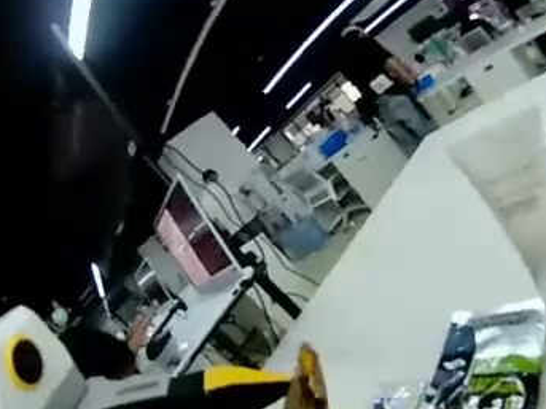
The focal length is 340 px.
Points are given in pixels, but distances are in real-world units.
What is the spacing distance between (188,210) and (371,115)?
6.635 feet

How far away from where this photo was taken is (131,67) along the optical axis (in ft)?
9.91

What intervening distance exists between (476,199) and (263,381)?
0.48m

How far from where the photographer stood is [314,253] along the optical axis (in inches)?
145.71

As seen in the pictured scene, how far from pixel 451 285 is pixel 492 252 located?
68mm

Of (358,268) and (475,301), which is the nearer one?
(475,301)

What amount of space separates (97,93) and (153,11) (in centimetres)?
263.6

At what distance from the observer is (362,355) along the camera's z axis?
0.38 m

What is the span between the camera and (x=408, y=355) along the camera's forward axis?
31.3 cm

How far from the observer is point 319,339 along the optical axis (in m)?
0.51

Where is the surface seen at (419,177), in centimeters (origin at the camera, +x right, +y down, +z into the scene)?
(36.7, -7.9, 79.3)

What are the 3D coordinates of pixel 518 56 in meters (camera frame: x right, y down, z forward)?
(1.581, -1.131, 1.680)

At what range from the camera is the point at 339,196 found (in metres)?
3.45

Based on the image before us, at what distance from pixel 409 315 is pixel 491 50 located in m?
2.72

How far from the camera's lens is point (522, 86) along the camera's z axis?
77.1 cm

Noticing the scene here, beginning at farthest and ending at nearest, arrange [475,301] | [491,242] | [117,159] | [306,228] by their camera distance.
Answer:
1. [306,228]
2. [117,159]
3. [491,242]
4. [475,301]

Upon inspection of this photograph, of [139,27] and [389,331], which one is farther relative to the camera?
[139,27]

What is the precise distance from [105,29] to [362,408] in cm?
300.6

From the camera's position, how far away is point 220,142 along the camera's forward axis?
197.16 inches

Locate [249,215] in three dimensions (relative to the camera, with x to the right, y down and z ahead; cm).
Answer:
(-32.3, 14.6, 452.3)

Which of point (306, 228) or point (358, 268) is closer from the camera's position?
point (358, 268)

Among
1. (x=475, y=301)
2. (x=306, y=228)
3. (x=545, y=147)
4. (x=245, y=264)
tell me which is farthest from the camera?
(x=306, y=228)

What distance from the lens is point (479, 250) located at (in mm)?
365
